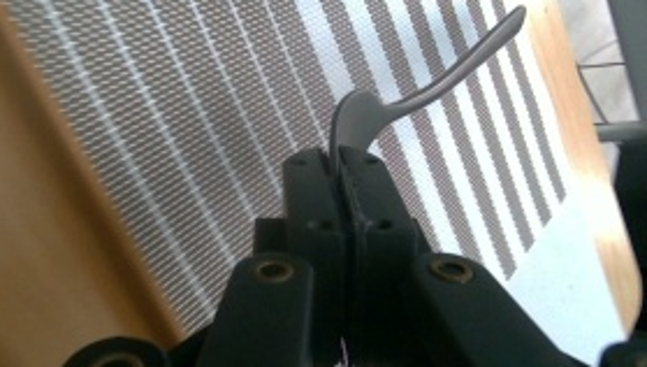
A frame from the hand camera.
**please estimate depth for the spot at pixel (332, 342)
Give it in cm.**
Maybe 8.3 cm.

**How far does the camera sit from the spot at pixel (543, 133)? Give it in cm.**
Looks like 27.2 cm.

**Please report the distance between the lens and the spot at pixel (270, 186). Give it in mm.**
About 152 mm from the camera.

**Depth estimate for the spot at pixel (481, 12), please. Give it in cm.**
I'd estimate 23.1 cm.

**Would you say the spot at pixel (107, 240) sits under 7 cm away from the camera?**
no

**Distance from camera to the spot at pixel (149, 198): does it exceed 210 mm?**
no

